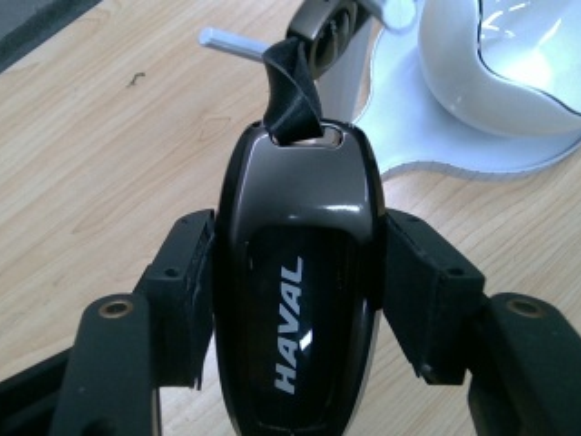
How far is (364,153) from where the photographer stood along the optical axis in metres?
0.097

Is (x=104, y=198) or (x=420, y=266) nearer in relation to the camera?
(x=420, y=266)

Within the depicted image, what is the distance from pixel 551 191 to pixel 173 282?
303 mm

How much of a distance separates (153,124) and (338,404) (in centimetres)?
28.4

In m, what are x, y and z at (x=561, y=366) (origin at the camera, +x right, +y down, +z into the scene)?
(0.039, 0.021, 0.060)

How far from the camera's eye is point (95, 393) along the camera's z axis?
5.1 centimetres

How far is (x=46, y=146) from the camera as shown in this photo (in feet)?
1.044

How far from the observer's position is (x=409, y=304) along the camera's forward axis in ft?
0.280

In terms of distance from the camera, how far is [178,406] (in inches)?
10.29

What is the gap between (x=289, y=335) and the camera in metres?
0.095

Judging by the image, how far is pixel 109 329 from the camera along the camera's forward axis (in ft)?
0.207

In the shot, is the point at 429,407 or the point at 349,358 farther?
the point at 429,407

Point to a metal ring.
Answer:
(325, 22)

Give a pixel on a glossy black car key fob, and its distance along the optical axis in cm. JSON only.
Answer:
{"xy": [298, 307], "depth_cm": 9.5}

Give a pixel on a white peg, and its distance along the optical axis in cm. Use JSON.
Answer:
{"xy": [229, 42], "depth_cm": 15.0}

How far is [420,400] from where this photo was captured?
259 mm

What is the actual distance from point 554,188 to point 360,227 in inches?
10.45

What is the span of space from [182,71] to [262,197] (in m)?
0.284

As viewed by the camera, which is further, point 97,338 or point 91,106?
point 91,106

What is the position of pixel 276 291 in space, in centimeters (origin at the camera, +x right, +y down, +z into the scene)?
(-0.3, 1.7, 9.4)
